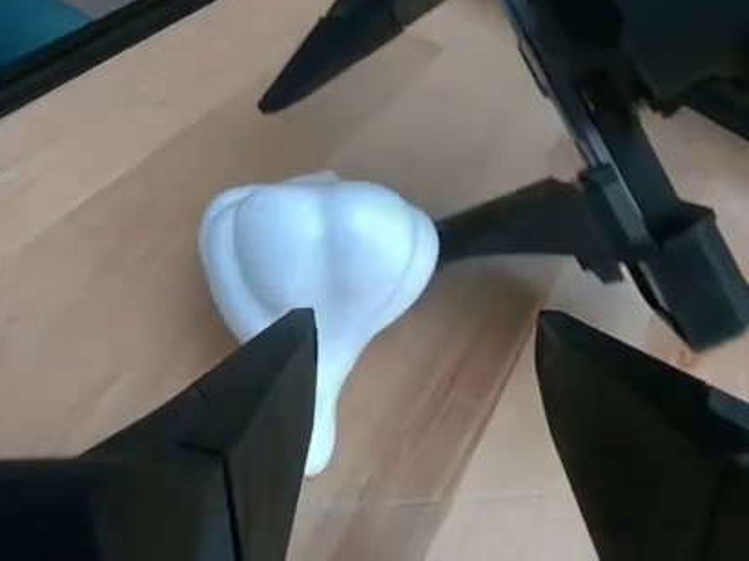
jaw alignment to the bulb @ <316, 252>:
23mm left, 4mm up
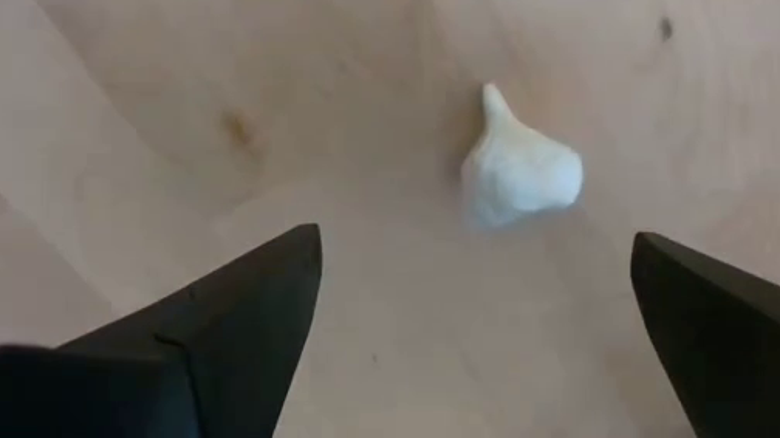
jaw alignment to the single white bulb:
10mm right, 8mm up
